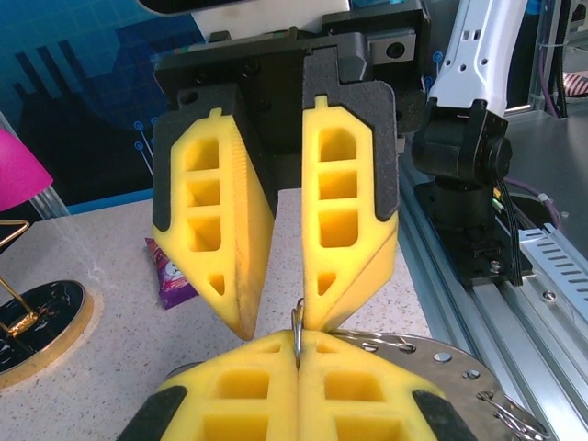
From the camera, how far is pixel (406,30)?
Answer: That's 4.6 inches.
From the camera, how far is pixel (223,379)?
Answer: That's 2.8 inches.
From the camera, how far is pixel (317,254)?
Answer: That's 3.6 inches.
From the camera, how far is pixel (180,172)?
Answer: That's 4.1 inches.
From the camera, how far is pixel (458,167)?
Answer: That's 13.5 inches.
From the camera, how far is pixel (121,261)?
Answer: That's 21.5 inches.
